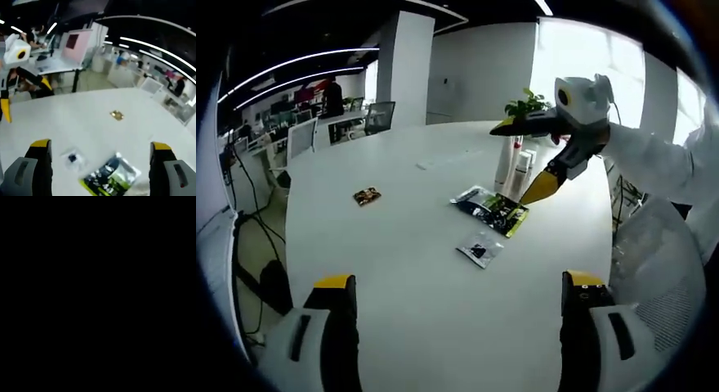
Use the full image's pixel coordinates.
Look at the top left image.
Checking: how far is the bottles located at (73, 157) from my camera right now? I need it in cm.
19.8 centimeters
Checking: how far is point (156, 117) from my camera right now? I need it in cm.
51.7 centimeters
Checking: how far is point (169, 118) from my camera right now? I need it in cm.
55.3 centimeters
